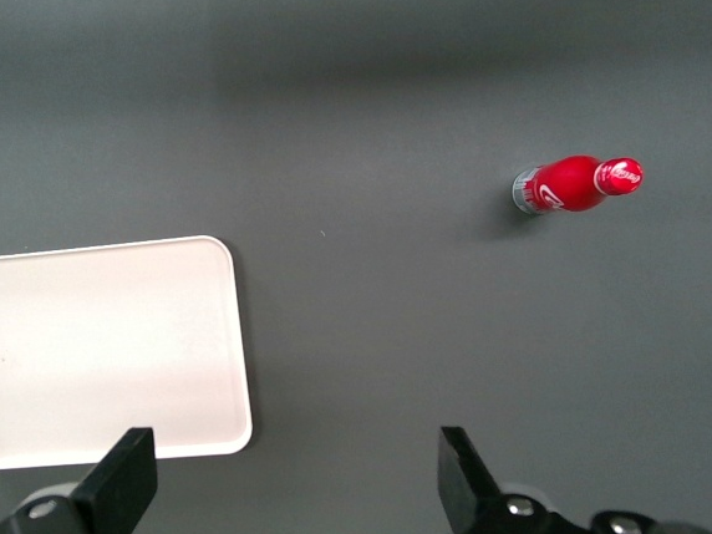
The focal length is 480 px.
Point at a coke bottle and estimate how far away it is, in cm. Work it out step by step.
Pixel: (576, 182)
Endpoints: (575, 155), (580, 210)
Size in the image = √((580 − 575)² + (210 − 155)²) = 55 px
True size ≈ 4.8 cm
Distance from the camera = focal length × true size ÷ size in the image = 480 × 4.8 ÷ 55 = 41.9 cm
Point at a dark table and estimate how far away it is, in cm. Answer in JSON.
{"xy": [390, 82], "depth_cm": 54.0}
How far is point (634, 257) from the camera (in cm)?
54.4
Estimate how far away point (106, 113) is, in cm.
55.5
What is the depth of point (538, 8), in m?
0.526
